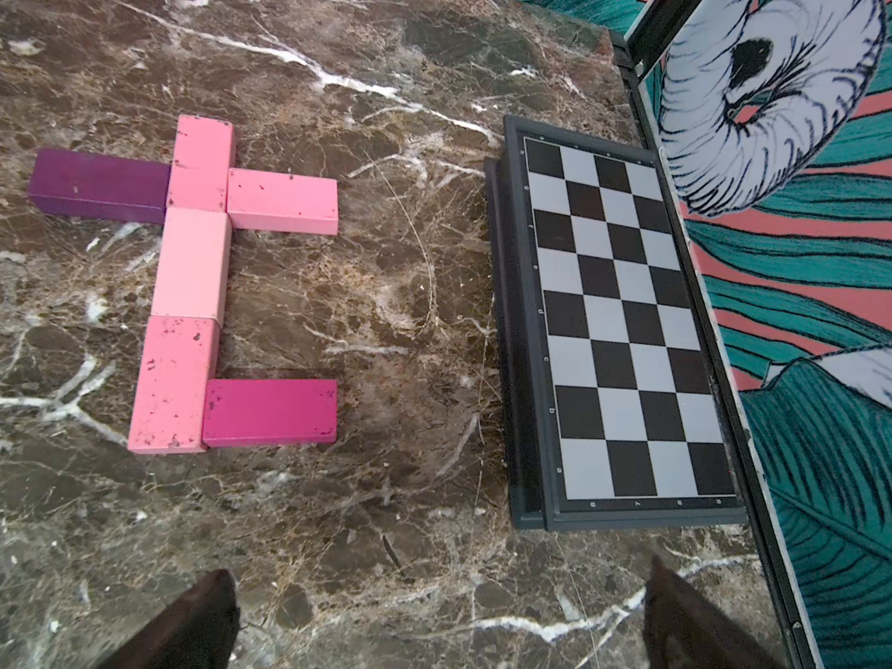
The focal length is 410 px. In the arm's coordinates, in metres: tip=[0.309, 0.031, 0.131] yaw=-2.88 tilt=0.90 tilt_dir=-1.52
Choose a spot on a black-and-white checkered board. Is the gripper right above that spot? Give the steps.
Black-and-white checkered board: pixel (616, 324)
Going straight down, the gripper lands at: (376, 566)
Error right in the image ≈ 0.132 m
Error up in the image ≈ 0.126 m
Image right, in the arm's axes = (cos(yaw), sin(yaw)) = (cos(-2.88), sin(-2.88)) = (-0.966, -0.259)
Image up, in the arm's axes = (-sin(yaw), cos(yaw)) = (0.259, -0.966)
Move = error right · image right + error up · image up = 0.132 · (-0.966, -0.259) + 0.126 · (0.259, -0.966) = (-0.095, -0.156) m
Target = tip + move = (0.309, 0.031) + (-0.095, -0.156) = (0.214, -0.125) m
Length of the move = √((-0.095)² + (-0.156)²) = 0.183 m
Lined up (within 0.02 m)? 0.183 ≥ 0.02, so no
